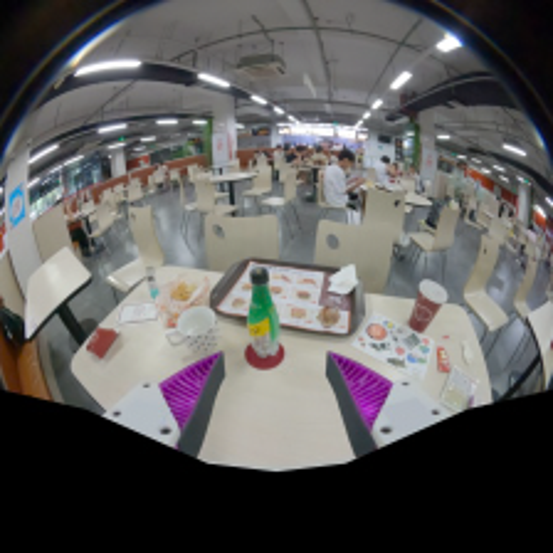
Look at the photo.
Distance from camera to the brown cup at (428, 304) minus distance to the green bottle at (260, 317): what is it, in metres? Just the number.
0.064
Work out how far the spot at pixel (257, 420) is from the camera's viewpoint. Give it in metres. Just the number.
0.332
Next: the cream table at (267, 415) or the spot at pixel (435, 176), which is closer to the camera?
cream table at (267, 415)
